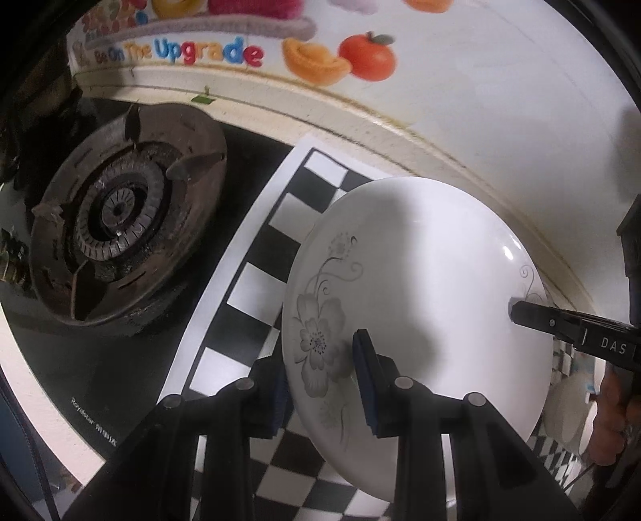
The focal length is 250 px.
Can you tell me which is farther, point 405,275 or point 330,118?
point 330,118

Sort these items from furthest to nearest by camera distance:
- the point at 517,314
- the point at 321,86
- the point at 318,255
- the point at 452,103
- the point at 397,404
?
1. the point at 321,86
2. the point at 452,103
3. the point at 517,314
4. the point at 318,255
5. the point at 397,404

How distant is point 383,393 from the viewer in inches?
2.91

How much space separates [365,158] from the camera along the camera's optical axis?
275mm

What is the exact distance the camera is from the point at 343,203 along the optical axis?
0.128 meters

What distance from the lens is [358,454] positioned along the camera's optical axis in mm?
89

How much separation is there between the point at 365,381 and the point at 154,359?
0.530ft

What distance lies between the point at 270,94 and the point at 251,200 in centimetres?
16.9

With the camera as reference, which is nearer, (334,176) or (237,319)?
(237,319)

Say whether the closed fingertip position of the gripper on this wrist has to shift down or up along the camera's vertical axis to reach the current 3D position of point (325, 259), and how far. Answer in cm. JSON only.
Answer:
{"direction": "up", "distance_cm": 4.0}

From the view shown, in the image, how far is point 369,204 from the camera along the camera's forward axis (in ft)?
0.462

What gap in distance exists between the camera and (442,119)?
0.698 ft

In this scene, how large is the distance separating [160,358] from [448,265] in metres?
0.233

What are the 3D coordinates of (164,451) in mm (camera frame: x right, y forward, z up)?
(-43, 43, -50)

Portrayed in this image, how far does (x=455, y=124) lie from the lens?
210 mm

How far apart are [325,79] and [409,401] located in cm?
31.0

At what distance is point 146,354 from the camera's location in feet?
0.487

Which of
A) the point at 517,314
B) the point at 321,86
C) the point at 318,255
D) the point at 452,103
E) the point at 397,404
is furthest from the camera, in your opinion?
the point at 321,86

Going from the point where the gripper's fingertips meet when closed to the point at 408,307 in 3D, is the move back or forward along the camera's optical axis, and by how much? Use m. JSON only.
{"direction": "forward", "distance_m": 0.022}

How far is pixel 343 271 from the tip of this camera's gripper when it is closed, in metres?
0.036

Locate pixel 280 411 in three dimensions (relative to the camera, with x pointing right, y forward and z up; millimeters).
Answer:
(-15, 76, -51)

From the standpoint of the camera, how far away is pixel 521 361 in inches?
5.37

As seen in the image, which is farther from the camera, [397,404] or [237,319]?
[237,319]

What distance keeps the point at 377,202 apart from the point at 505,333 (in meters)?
0.147

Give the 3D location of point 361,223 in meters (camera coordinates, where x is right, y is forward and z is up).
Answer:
(0.024, 0.139, 0.027)

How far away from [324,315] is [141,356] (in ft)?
0.504

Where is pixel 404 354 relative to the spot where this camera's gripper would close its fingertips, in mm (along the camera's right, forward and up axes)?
(51, 7, -17)
